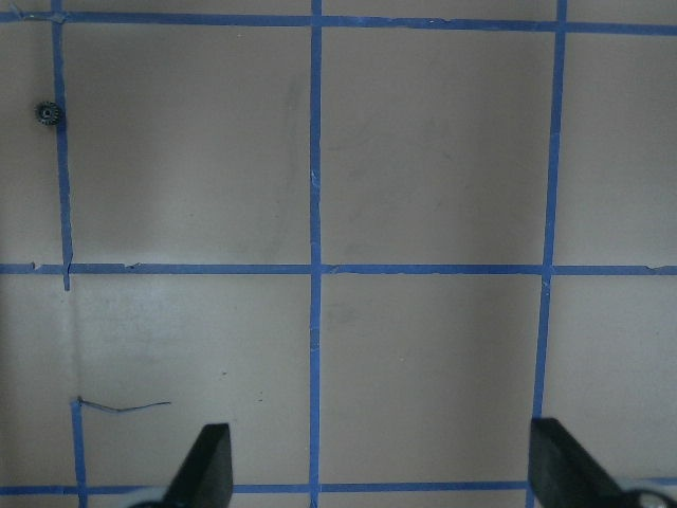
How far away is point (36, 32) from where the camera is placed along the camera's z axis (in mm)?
458

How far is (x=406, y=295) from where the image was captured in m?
0.507

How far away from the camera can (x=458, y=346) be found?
1.695 ft

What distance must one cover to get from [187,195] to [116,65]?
13.7 centimetres

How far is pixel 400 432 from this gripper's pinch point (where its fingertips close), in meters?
0.394

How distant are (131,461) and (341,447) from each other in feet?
0.730

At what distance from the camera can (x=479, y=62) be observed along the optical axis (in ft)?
1.567

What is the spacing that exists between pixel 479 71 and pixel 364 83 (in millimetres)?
113

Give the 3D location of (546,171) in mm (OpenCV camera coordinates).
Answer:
(207, -83, 495)

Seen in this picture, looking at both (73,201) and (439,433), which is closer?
(73,201)

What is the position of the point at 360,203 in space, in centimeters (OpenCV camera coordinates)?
(2.0, -5.0, 49.2)

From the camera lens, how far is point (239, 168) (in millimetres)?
483

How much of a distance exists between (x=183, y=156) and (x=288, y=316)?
19.0 cm

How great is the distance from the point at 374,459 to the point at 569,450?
0.443m

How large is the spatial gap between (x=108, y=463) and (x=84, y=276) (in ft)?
0.659

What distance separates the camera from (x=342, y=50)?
1.546 feet

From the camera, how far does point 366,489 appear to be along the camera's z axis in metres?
0.535

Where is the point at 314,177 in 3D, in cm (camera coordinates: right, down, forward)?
(-2.6, -7.6, 48.7)

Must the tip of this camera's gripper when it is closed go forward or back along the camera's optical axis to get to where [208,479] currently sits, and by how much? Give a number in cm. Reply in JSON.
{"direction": "back", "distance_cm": 3.9}

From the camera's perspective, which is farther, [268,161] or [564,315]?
[564,315]

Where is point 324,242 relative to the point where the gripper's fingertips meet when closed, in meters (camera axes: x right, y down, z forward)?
(-0.028, -0.069, 0.336)

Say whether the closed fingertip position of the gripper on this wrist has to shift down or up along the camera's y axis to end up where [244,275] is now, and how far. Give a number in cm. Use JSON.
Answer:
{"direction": "up", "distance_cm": 3.6}

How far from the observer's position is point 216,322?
503 millimetres

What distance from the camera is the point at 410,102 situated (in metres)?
0.480

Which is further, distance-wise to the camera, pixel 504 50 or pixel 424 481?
pixel 424 481
